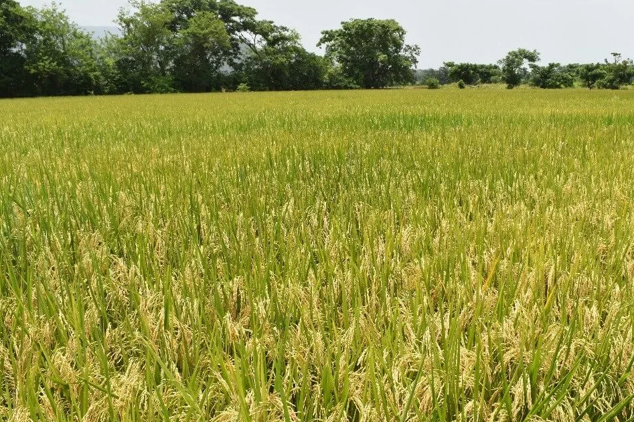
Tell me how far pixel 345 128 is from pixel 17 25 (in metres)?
46.8

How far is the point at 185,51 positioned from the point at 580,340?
5114 centimetres

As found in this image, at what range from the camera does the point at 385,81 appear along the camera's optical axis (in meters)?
60.9

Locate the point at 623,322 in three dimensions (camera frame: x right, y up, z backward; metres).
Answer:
(0.96, -0.35, -1.43)

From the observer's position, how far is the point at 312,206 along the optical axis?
2.87m

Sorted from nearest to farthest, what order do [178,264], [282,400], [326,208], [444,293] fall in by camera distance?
[282,400] < [444,293] < [178,264] < [326,208]

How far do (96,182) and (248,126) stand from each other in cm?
462

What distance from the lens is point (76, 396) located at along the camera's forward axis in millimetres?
1201

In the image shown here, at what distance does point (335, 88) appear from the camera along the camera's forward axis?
50.3 metres

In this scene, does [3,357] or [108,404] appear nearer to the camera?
[108,404]

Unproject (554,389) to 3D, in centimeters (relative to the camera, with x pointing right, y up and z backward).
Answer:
(59, -45, -115)

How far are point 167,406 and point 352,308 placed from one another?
72 centimetres

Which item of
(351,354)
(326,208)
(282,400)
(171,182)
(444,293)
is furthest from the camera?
(171,182)

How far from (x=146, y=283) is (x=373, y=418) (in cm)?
106

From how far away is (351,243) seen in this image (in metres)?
2.06

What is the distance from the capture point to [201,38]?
47474 mm

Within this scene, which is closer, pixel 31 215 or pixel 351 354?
pixel 351 354

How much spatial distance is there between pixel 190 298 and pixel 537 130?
18.9 feet

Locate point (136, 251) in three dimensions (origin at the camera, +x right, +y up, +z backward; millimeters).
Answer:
(-821, -189, -2273)

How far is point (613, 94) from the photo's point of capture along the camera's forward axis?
2050 cm

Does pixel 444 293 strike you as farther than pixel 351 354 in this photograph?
Yes

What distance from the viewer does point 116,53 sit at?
47.9m

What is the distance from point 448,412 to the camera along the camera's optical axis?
112 cm
